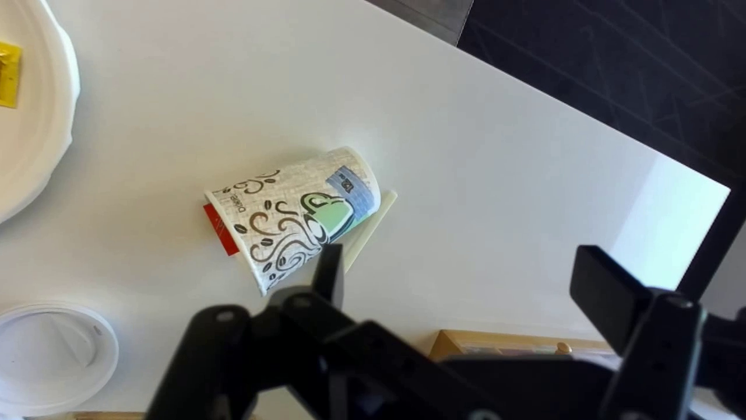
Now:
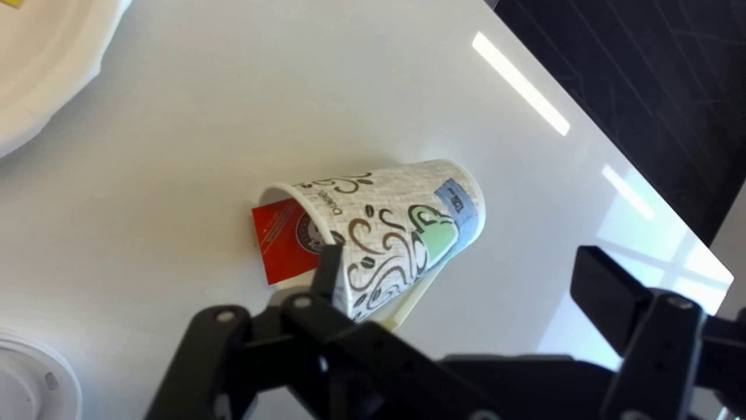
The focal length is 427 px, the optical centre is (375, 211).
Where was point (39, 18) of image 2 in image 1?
[28, 113]
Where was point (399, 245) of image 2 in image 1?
[293, 226]
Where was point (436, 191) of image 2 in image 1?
[327, 179]
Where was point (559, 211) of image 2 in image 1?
[490, 162]
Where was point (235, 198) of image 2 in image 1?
[191, 199]
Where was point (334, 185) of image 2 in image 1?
[246, 187]
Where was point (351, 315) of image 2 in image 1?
[263, 278]
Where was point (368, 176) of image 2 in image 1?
[276, 174]
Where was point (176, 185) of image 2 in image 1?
[147, 198]
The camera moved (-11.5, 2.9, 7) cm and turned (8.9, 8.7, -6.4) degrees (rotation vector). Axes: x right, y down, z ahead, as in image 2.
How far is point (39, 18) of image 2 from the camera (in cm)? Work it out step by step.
In image 1: (28, 113)
Lens distortion: small
With the camera's turn undone = (28, 113) rotated by (-8.9, -8.7, 6.4) degrees = (-69, 126)
Parallax in x = -69 - 39 = -108 px
Pixels from centre = -69 - 375 = -444 px
Depth = (focal length · move right - pixels from centre · move ahead) / parallax = (427 · (-11.5) - (-444) · 7) / (-108) = (-4910.5 - (-3108)) / (-108) = -1802.5 / (-108) = 16.7 cm
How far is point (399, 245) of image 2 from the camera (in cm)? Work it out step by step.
In image 1: (293, 226)
Lens distortion: small
With the camera's turn undone = (293, 226) rotated by (-8.9, -8.7, 6.4) degrees = (216, 282)
Parallax in x = 216 - 399 = -183 px
Pixels from centre = 216 - 375 = -159 px
Depth = (focal length · move right - pixels from centre · move ahead) / parallax = (427 · (-11.5) - (-159) · 7) / (-183) = (-4910.5 - (-1113)) / (-183) = -3797.5 / (-183) = 20.8 cm
